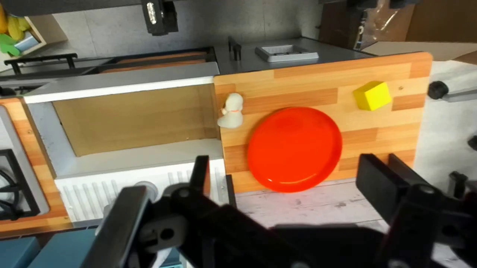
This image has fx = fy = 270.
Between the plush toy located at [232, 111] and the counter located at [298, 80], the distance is 13.3 centimeters.
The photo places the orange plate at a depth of 52.5 centimeters.
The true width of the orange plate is 17.6 centimeters.
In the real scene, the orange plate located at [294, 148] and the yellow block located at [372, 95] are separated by 16.5 centimeters, point to point.
